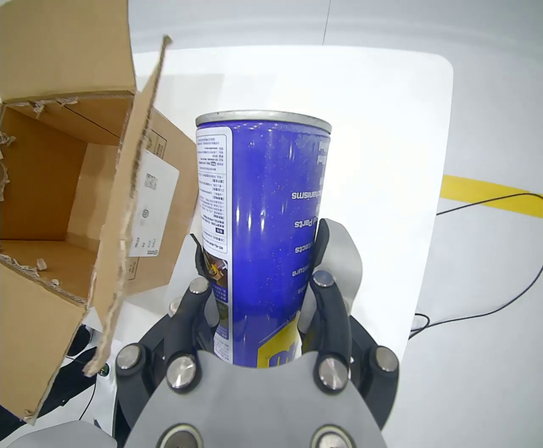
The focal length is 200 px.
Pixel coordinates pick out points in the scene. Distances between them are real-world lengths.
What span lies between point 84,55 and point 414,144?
43.7 centimetres

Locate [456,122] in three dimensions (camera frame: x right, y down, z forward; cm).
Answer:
(79.4, -42.0, 82.3)

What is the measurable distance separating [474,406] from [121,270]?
1.257 m

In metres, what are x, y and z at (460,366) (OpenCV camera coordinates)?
(0.740, 0.560, 0.739)

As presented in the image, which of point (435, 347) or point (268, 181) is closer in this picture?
point (268, 181)

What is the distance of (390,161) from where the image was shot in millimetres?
305

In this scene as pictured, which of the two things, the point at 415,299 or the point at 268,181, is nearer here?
the point at 268,181

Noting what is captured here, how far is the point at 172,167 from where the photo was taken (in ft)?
0.915

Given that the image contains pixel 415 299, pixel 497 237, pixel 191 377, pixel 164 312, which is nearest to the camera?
pixel 191 377

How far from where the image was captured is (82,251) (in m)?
0.391

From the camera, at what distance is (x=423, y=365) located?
2.512ft

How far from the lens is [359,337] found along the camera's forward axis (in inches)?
2.86

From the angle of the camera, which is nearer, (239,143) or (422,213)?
(239,143)

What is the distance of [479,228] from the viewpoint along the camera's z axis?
0.783 m

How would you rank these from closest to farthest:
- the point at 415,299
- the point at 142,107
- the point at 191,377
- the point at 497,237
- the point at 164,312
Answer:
the point at 191,377 < the point at 142,107 < the point at 415,299 < the point at 164,312 < the point at 497,237

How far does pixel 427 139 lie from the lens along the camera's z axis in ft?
0.972

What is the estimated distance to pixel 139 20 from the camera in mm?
1222

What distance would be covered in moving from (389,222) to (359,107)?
18.4 cm

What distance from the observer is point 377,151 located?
309 millimetres

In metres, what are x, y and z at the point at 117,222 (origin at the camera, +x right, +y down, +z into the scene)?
(-0.106, 0.001, 0.141)

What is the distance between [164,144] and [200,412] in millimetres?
271

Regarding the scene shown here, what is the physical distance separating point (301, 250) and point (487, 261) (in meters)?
1.093

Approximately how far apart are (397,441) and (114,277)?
1.192 meters
